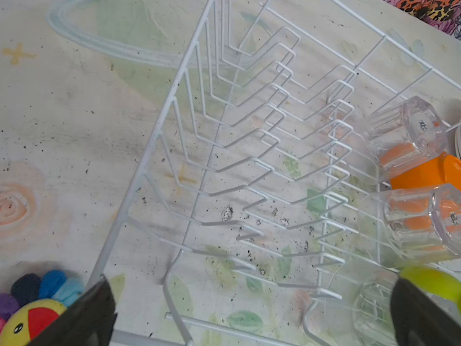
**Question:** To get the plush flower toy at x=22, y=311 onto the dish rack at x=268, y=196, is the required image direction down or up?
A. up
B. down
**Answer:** A

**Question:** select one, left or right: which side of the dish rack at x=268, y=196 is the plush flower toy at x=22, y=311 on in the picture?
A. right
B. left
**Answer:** B

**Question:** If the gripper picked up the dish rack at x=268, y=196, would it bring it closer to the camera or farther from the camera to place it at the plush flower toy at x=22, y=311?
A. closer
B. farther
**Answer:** A

